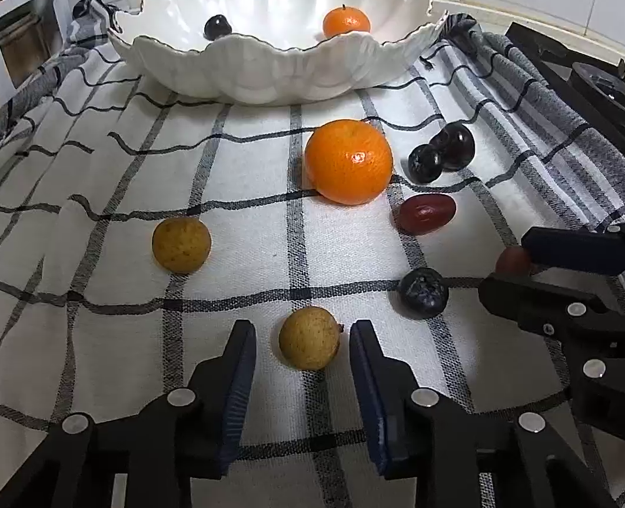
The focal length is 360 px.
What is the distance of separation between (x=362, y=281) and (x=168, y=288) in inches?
3.36

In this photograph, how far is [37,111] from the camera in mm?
248

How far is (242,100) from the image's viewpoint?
21.8 centimetres

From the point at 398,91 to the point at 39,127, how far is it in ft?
1.01

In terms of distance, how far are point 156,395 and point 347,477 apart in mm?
76

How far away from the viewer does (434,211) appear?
6.59 inches

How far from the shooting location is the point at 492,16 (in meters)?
0.38

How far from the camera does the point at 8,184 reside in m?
0.20

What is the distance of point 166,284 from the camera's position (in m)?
0.15

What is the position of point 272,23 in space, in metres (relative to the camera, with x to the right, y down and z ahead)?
(-0.043, -0.254, 0.340)

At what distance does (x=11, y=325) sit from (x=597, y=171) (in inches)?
13.67

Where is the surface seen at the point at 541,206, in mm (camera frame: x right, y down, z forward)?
(135, -26, 181)

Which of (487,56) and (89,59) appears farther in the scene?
(89,59)

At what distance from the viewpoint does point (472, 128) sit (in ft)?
0.78

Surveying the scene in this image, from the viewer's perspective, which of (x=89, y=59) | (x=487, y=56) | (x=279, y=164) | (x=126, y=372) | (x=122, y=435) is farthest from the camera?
(x=89, y=59)

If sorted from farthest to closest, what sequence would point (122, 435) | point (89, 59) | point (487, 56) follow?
point (89, 59) > point (487, 56) > point (122, 435)

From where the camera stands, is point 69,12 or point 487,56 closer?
point 487,56

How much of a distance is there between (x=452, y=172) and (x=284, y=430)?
0.17m

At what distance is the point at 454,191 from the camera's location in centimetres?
19.1

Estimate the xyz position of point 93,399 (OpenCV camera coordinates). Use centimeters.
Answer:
(-8.6, 5.9, 11.6)

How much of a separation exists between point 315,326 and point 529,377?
0.312 feet

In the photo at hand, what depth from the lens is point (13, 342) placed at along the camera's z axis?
12.5 cm
